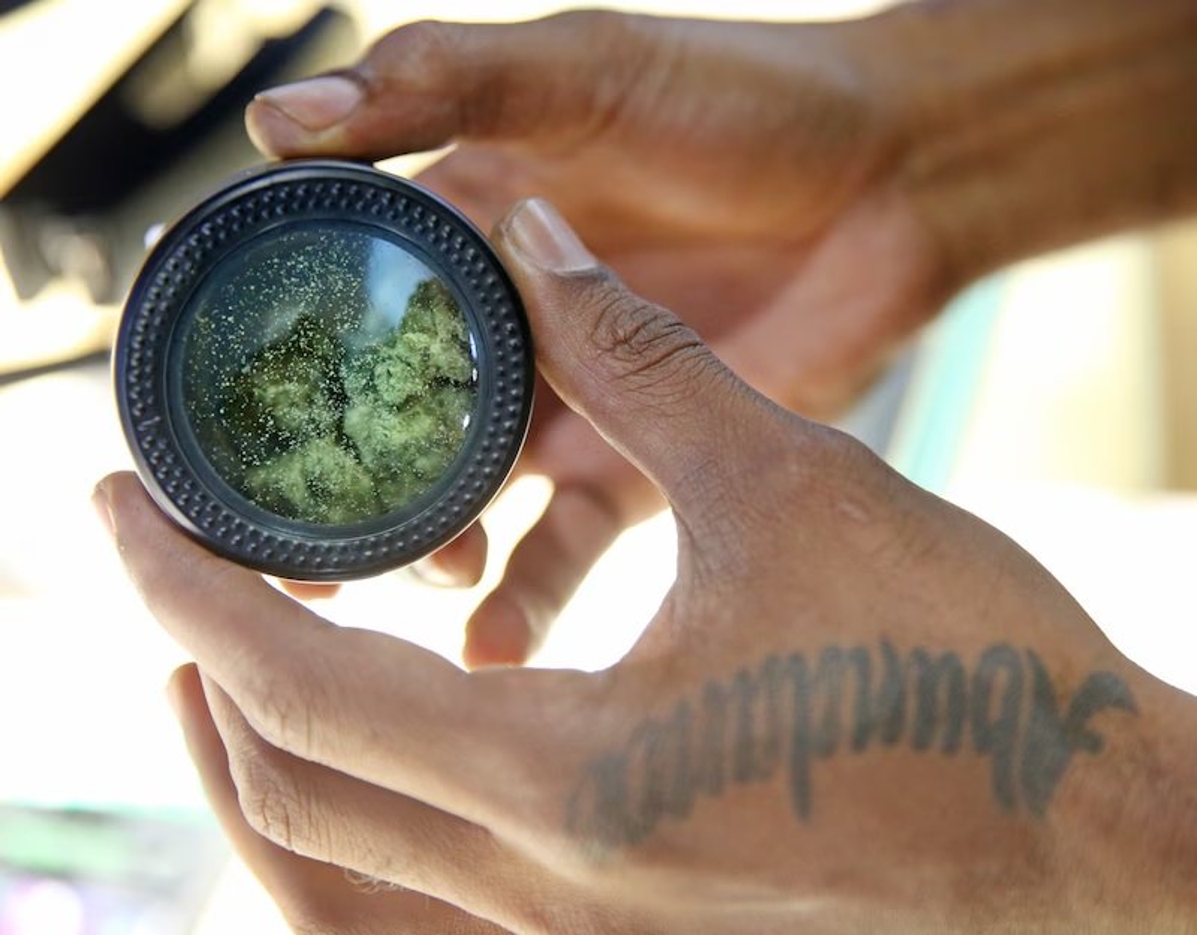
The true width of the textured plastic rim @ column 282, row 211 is 6.9 cm.
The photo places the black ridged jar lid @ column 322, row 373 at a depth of 32.4 cm.
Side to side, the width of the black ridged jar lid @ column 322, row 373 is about 6.9 cm.
